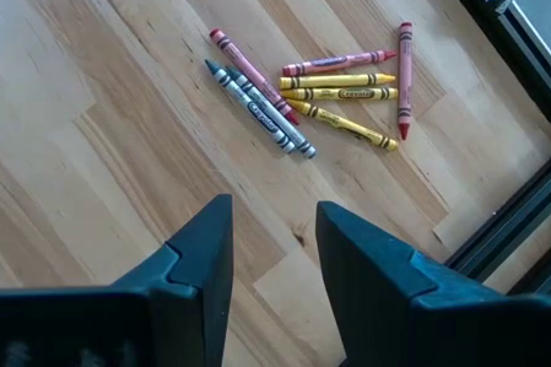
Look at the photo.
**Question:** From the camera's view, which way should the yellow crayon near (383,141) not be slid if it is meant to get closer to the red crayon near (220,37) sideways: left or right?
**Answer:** right

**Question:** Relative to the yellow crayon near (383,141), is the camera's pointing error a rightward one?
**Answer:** no

